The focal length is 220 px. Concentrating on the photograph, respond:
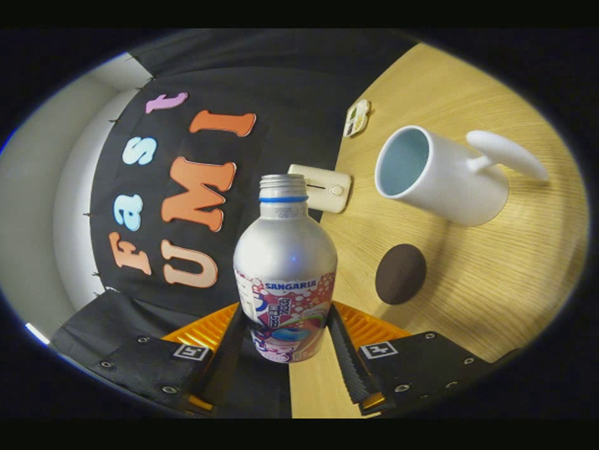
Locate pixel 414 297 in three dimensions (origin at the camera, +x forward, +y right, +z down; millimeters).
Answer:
(176, 116, 86)

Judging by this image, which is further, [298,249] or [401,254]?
[401,254]

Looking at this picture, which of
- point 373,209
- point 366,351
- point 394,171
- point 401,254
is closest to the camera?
point 366,351

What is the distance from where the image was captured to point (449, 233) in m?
0.159

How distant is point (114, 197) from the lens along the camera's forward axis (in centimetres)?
76.6

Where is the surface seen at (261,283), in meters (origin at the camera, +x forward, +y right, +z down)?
(0.104, -0.019, 0.037)

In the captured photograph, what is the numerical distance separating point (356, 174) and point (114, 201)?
1.078 meters

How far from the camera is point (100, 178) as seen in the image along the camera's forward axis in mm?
754

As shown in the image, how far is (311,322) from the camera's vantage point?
0.381ft

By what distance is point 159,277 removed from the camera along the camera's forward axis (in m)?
0.837

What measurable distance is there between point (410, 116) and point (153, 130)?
1.002 metres

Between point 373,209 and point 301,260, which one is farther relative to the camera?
point 373,209

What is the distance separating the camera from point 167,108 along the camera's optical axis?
2.246 ft

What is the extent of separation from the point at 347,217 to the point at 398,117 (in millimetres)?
277

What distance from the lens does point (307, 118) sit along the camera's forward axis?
71.9cm

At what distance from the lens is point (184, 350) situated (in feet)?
0.208

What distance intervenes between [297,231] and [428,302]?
0.495 ft

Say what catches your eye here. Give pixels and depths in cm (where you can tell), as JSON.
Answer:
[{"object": "coaster", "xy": [400, 273], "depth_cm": 21.6}, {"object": "bottle", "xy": [286, 262], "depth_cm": 10.1}, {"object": "cup", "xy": [440, 176], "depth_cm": 10.3}, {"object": "table", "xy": [503, 275]}]
